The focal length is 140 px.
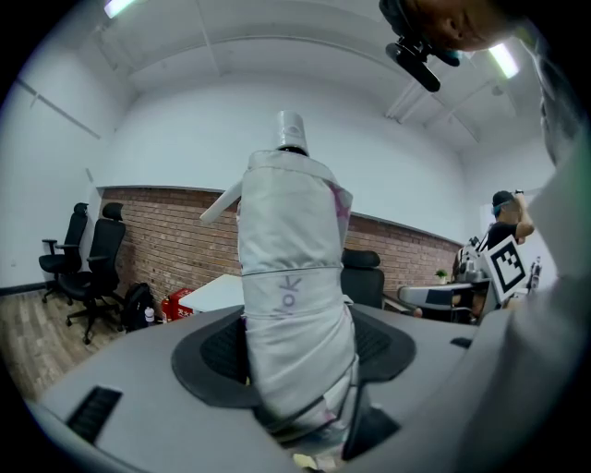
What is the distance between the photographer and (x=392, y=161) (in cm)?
119.4

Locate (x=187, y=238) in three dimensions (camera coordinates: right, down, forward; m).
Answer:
(-0.976, 0.017, 1.096)

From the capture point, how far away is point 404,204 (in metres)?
1.189

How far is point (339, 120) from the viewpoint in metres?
1.145

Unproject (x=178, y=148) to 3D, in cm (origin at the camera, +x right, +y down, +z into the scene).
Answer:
(-112.0, -85.9, 97.9)

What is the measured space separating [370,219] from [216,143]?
1621 mm

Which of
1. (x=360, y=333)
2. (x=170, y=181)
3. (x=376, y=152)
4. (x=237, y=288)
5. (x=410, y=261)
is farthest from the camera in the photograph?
(x=410, y=261)

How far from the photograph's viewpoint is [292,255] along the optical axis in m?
0.063

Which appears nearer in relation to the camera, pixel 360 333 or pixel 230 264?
pixel 360 333

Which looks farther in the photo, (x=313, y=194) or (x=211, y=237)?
(x=211, y=237)

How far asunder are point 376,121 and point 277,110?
3.670 ft

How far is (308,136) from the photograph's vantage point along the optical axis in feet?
3.616

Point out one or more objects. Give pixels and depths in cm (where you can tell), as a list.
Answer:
- brick wall [167, 241]: 107.1 cm
- black backpack [138, 305]
- red crate [174, 303]: 88.2 cm

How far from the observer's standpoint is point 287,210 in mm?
64

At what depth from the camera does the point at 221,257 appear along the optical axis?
1.121 m

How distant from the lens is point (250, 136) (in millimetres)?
1050

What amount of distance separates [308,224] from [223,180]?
120.3 centimetres

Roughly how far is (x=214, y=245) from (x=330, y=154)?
4.238ft
